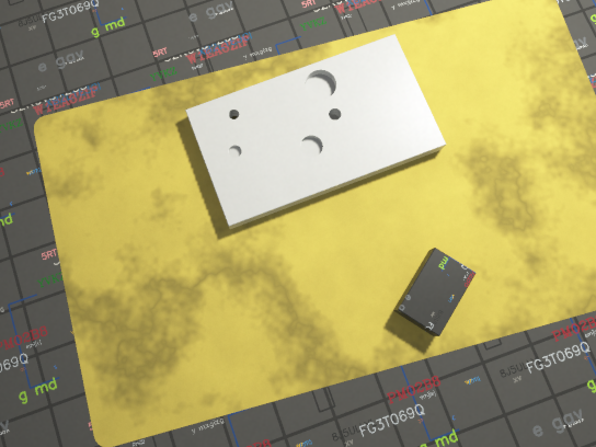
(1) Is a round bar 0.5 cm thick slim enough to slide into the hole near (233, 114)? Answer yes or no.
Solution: yes
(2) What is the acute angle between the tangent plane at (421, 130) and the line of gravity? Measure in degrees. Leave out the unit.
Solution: 90
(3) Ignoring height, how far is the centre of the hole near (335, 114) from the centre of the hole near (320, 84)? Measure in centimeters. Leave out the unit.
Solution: 3.2
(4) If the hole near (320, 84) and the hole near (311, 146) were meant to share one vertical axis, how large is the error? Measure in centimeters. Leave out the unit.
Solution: 6.1
